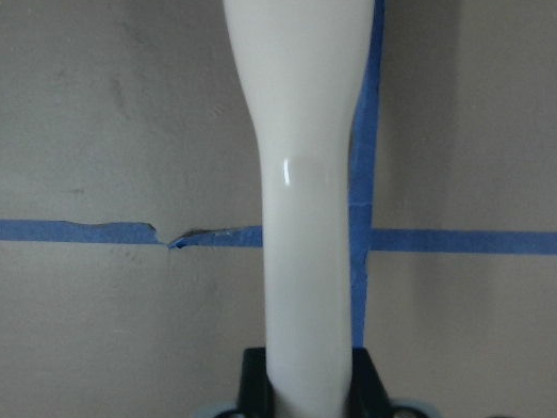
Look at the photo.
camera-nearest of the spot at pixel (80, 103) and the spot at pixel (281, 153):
the spot at pixel (281, 153)
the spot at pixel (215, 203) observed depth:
7.8 inches
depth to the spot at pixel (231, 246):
8.1 inches
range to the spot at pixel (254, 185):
7.7 inches
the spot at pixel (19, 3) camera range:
6.9 inches
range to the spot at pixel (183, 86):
7.2 inches
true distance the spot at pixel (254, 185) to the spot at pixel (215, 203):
0.7 inches
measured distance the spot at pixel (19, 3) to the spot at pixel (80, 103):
1.6 inches
